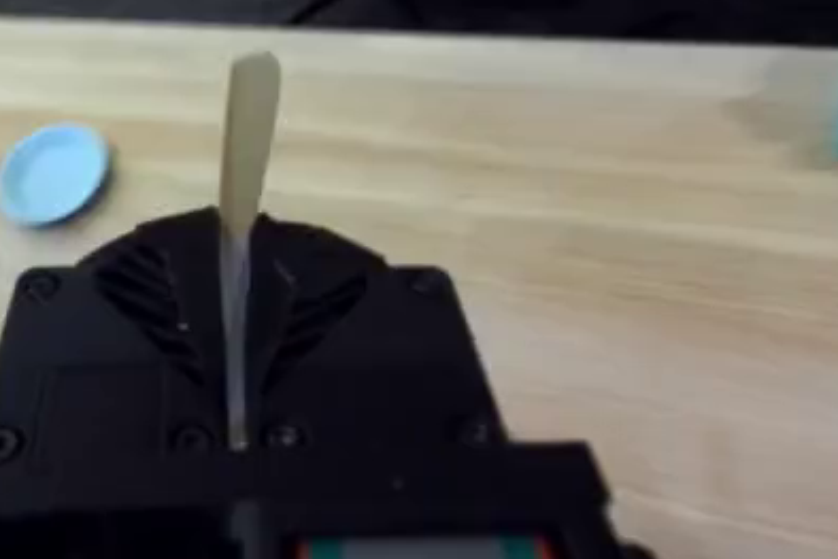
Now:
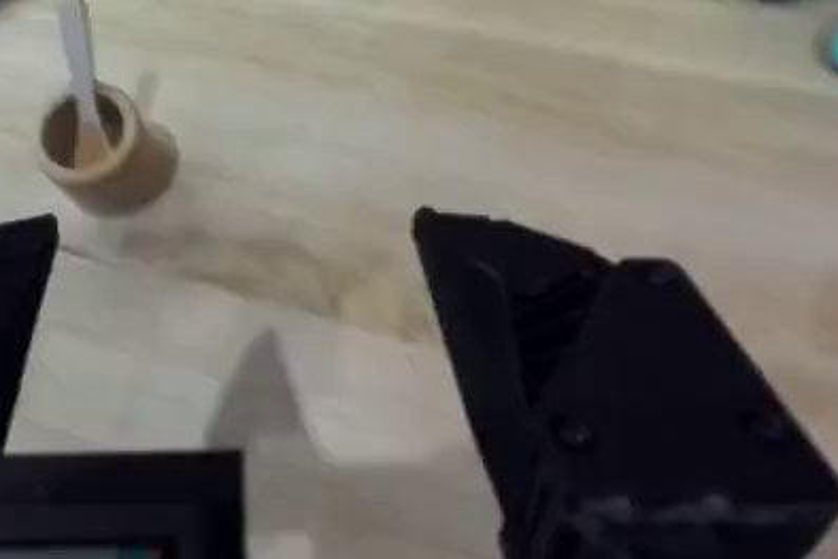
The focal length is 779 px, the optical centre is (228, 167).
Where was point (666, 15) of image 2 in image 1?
[786, 191]
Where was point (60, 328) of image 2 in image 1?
out of view
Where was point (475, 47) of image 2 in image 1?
[579, 238]
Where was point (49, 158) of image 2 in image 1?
hidden
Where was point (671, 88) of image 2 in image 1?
[809, 271]
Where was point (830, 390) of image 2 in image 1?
out of view
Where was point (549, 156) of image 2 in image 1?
[685, 356]
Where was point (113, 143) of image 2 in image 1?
hidden
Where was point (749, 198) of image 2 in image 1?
out of view
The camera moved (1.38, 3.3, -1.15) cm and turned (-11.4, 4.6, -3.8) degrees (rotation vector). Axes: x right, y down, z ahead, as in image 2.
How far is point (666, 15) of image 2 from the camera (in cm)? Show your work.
Same point in image 1: (786, 191)
Lens distortion: small
Corrected for the turn = (786, 191) rotated by (11.4, -4.6, 3.8) degrees = (703, 71)
Parallax in y = 71 - 15 = 56 px
Pixels from centre = 71 - 167 = -96 px
Depth = (focal length * move down - pixels from centre * move ahead) / parallax = (779 * 3.3 - (-96) * (-1.15)) / 56 = (2570.7 - 110.4) / 56 = 2460.3 / 56 = 43.9 cm
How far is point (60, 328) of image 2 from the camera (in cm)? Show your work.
Same point in image 1: out of view, so can't triangulate
Depth by eye ~ 41.7 cm
